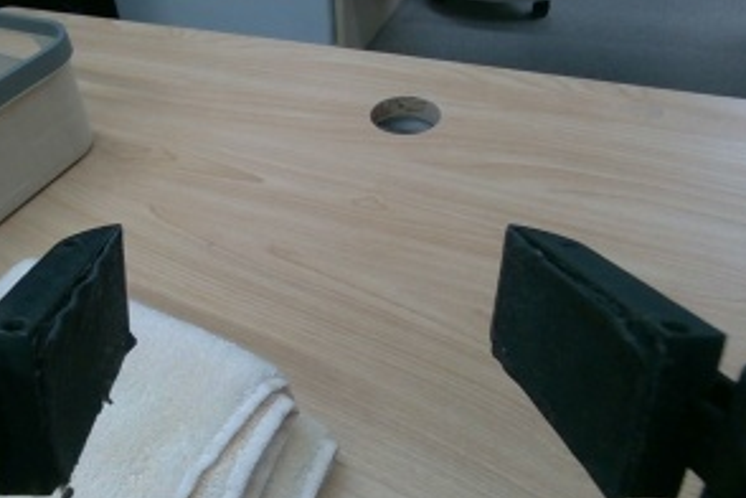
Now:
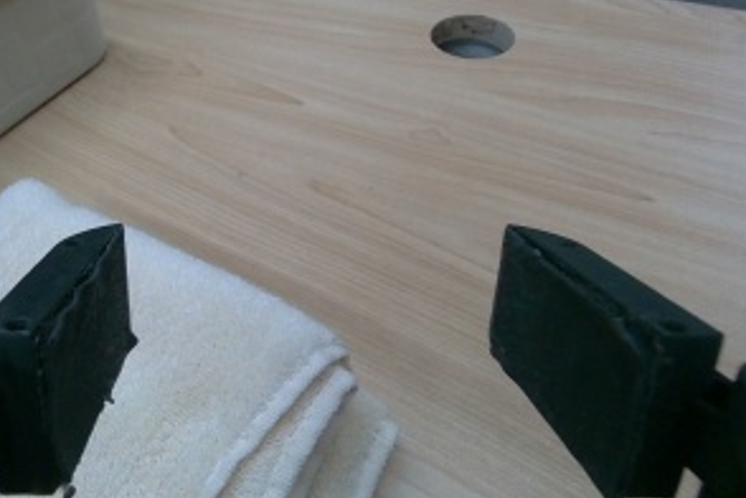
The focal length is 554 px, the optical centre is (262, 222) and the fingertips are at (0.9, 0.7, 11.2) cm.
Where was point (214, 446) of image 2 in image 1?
[183, 462]
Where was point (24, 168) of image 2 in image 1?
[25, 248]
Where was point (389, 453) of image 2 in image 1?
[329, 466]
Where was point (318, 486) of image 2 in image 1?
[269, 493]
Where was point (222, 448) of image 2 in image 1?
[189, 462]
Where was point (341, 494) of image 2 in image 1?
out of view
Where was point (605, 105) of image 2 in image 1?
[514, 169]
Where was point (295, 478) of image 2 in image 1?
[246, 482]
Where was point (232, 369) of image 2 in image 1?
[196, 401]
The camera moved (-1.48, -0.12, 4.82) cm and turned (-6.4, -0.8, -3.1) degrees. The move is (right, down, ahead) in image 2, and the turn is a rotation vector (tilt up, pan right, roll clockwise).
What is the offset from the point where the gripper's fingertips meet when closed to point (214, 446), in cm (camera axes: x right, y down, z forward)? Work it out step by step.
Match in image 1: (183, 462)
Lens distortion: small
Corrected for the turn = (183, 462) rotated by (6.4, 0.8, 3.1) degrees = (183, 387)
Disparity in y = 387 - 446 = -59 px
Pixels from centre = 387 - 222 = 165 px
Depth = (focal length * move down - pixels from centre * move ahead) / disparity = (554 * (-0.12) - 165 * 4.82) / (-59) = (-66.48 - 795.3) / (-59) = -861.78 / (-59) = 14.6 cm
Right of the camera = (x - centre x) * depth / focal length = (214 - 262) * 14.6 / 554 = -1.3 cm
Down from the camera = (y - centre y) * depth / focal length = (446 - 222) * 14.6 / 554 = 5.9 cm
Offset = (right, down, depth) - fingertips = (-1.3, 5.9, 14.6) - (0.9, 0.7, 11.2) = (-2.2, 5.2, 3.4) cm
Between the fingers? no
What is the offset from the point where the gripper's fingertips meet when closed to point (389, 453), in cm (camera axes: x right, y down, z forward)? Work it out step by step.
Match in image 1: (329, 466)
Lens distortion: small
Corrected for the turn = (329, 466) rotated by (6.4, 0.8, 3.1) degrees = (323, 399)
Disparity in x = 323 - 389 = -66 px
Pixels from centre = 323 - 262 = 61 px
Depth = (focal length * move right - pixels from centre * move ahead) / disparity = (554 * (-1.48) - 61 * 4.82) / (-66) = (-819.92 - 294.02) / (-66) = -1113.94 / (-66) = 16.9 cm
Right of the camera = (x - centre x) * depth / focal length = (389 - 262) * 16.9 / 554 = 3.9 cm
Down from the camera = (y - centre y) * depth / focal length = (453 - 222) * 16.9 / 554 = 7.0 cm
Offset = (right, down, depth) - fingertips = (3.9, 7.0, 16.9) - (0.9, 0.7, 11.2) = (3.0, 6.3, 5.7) cm
Between the fingers? no
